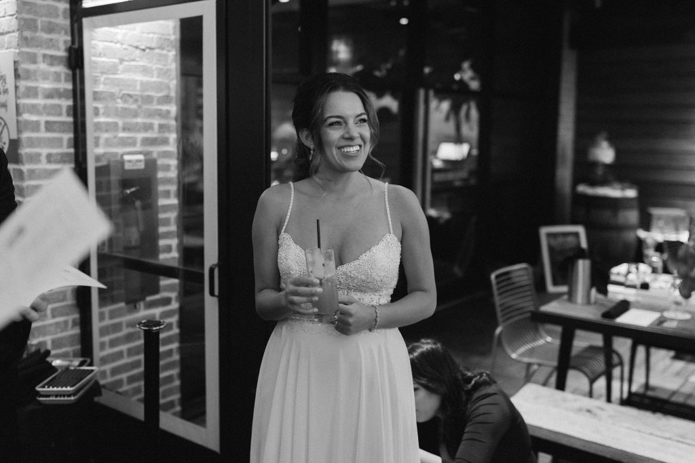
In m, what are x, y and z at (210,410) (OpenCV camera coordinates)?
(-0.56, 0.73, 2.75)

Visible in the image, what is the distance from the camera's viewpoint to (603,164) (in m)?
7.23

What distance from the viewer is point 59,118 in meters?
3.03

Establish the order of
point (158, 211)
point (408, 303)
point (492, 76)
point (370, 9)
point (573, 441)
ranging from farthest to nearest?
point (492, 76) → point (370, 9) → point (158, 211) → point (573, 441) → point (408, 303)

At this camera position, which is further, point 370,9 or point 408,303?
point 370,9

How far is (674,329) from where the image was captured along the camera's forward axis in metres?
2.87

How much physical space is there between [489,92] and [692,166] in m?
2.24

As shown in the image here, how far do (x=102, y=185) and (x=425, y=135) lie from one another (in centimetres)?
339

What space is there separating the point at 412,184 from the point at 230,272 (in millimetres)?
3371

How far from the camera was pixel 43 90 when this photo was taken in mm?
2963

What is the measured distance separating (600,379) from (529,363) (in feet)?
3.78

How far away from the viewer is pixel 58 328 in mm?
3121

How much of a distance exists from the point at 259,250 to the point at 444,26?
4.68 meters

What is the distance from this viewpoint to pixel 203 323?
2768 millimetres

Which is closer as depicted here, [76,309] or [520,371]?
[76,309]

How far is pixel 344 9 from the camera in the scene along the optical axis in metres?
4.97

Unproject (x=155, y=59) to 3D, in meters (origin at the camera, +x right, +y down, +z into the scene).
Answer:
(-0.80, -0.71, 2.79)

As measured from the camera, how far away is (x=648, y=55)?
7.09m

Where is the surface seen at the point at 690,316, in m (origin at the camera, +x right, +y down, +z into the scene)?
(1.57, 0.39, 3.08)

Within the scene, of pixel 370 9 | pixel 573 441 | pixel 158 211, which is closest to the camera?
pixel 573 441

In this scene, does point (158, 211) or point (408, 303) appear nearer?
point (408, 303)

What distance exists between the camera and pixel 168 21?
2670 mm

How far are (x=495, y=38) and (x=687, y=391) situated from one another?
3951mm
